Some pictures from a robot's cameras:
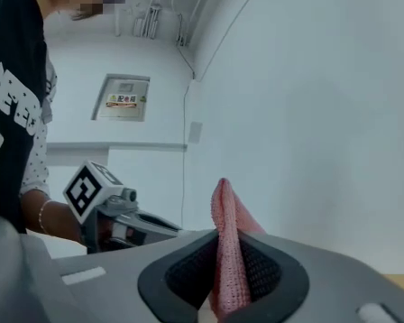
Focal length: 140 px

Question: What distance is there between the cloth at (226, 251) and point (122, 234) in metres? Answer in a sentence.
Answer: My estimate is 0.168 m.

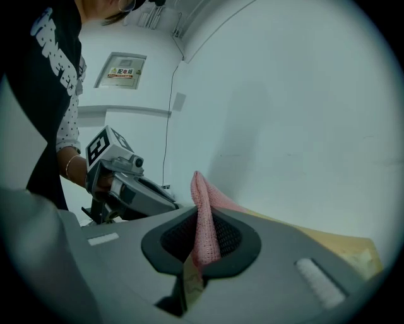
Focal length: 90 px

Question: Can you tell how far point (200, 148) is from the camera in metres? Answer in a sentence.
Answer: That's 0.684 m.

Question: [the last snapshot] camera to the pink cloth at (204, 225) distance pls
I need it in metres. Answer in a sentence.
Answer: I'd estimate 0.083 m.

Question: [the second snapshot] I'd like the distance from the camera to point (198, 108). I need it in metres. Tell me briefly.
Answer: 0.700 m.

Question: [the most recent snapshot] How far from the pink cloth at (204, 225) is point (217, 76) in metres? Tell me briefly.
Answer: About 0.767 m, straight-line.

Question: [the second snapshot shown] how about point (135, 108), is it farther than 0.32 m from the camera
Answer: Yes.

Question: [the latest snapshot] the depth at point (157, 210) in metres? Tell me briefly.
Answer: Somewhere near 0.111 m.

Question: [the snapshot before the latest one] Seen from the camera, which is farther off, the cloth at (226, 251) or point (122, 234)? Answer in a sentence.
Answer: Point (122, 234) is deeper.

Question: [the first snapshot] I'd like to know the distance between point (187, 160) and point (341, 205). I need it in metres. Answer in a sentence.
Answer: The distance is about 1.128 m.

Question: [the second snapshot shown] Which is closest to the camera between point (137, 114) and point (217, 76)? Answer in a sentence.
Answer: Point (217, 76) is nearer.

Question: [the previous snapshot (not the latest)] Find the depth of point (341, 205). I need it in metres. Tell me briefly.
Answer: About 0.222 m from the camera.

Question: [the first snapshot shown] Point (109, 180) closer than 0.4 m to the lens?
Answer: Yes.

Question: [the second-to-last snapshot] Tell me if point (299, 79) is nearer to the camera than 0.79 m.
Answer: Yes.

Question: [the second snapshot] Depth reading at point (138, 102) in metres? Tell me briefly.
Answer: Roughly 0.757 m from the viewpoint.

